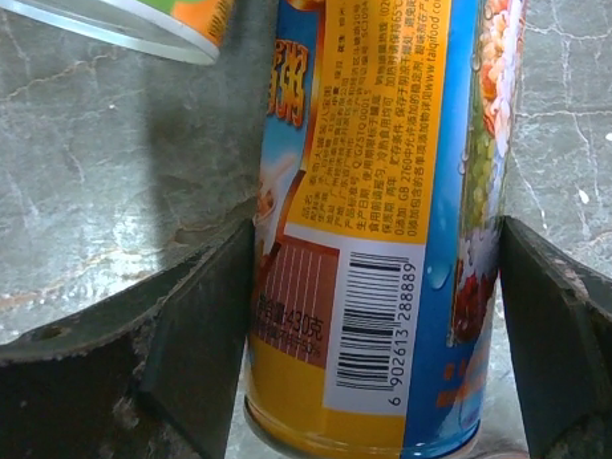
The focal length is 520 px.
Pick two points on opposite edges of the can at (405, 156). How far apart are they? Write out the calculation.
Actual size ≈ 5.8 cm
Opposite edges: (264, 141), (504, 167)
Size in pixels = sqrt((504 - 264)^2 + (167 - 141)^2) = 241 px
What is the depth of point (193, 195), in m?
0.16
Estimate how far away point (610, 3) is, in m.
0.20
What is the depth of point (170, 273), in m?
0.10
